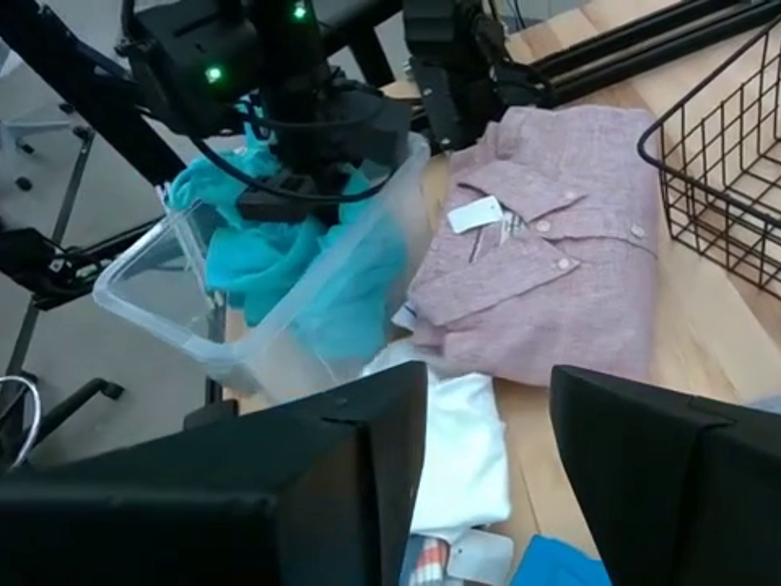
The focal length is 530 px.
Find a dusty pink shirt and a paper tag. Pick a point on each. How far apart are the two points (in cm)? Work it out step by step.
Dusty pink shirt: pixel (534, 301), depth ≈ 42.9 cm
Paper tag: pixel (477, 214), depth ≈ 50.4 cm
Offset across the image ≈ 9.2 cm
Depth offset = 50.4 − 42.9 = 7.5 cm
Total distance = √(offset across the image² + depth offset²) = √(9.2² + 7.5²) = 11.9 cm
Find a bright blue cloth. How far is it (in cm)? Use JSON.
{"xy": [545, 560], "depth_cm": 36.9}
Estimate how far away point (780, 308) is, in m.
0.426
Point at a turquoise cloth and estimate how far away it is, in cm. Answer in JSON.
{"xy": [264, 253], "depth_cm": 42.4}
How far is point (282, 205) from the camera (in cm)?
36.7
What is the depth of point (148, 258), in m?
0.491
